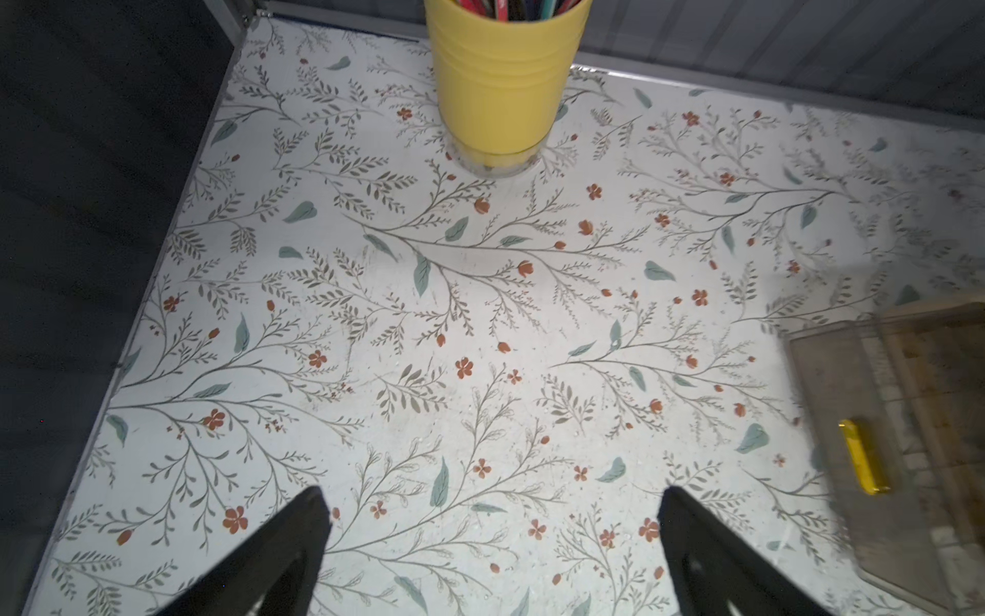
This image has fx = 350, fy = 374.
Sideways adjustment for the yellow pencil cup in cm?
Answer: right 0.6 centimetres
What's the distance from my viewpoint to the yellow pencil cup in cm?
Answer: 21.8 centimetres
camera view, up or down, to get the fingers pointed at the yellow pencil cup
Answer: up
